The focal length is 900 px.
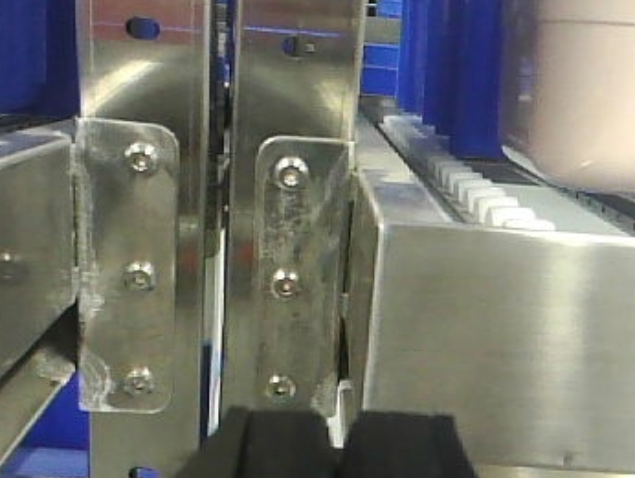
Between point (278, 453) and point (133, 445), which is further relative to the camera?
point (133, 445)

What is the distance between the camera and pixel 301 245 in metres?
0.365

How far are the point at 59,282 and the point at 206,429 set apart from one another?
97 mm

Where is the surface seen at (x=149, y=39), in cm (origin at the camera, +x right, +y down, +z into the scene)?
(-6.1, -7.2, 33.5)

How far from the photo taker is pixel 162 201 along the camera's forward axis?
355 mm

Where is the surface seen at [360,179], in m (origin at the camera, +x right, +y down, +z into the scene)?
(0.016, -0.022, 0.332)

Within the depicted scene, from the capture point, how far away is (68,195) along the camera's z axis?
345 mm

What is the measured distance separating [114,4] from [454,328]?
17.3 centimetres

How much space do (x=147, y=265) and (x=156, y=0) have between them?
10.1 cm

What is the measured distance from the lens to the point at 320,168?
356mm

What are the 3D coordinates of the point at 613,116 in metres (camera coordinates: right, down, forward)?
(0.138, -0.057, 0.427)

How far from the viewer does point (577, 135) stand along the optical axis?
431mm

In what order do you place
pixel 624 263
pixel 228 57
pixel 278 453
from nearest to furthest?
pixel 278 453, pixel 624 263, pixel 228 57

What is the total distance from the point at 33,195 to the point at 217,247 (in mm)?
86

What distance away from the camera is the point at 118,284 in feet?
1.198

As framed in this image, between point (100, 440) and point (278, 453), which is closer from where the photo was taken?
point (278, 453)

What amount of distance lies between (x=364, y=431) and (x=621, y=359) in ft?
0.546

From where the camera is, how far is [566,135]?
43.3cm

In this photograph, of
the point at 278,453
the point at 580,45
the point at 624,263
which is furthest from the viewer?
the point at 580,45

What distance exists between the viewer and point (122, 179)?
0.349 m

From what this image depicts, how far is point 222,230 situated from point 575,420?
0.168 meters

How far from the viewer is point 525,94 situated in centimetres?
46.3

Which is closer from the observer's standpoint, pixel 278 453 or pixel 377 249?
pixel 278 453
